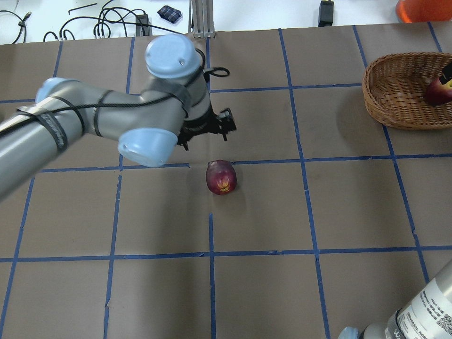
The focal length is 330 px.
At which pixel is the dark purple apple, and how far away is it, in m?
(221, 177), 0.790 m
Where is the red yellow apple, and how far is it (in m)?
(438, 93), 0.866 m
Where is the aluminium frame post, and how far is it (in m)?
(201, 19), 0.999 m
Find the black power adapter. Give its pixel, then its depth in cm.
(326, 9), 116.8 cm
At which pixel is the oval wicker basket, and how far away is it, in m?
(395, 86), 0.937 m
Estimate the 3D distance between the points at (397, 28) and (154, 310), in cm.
109.7
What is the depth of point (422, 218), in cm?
79.6
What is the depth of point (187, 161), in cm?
89.4
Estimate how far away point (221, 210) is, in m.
0.830
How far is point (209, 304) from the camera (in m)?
0.740
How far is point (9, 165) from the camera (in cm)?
36.7
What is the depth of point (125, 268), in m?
0.781
